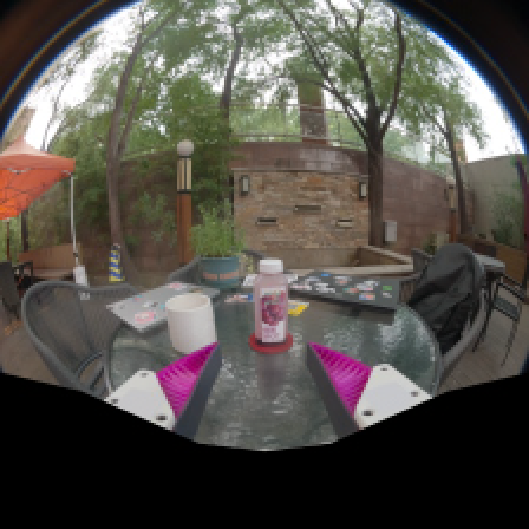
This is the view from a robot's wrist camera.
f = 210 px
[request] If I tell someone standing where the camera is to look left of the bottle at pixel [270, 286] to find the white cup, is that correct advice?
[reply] yes
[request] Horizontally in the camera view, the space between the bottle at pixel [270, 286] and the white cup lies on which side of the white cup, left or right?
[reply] right
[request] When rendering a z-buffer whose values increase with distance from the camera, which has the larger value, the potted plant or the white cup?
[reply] the potted plant
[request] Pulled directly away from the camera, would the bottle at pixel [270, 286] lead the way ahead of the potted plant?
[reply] no
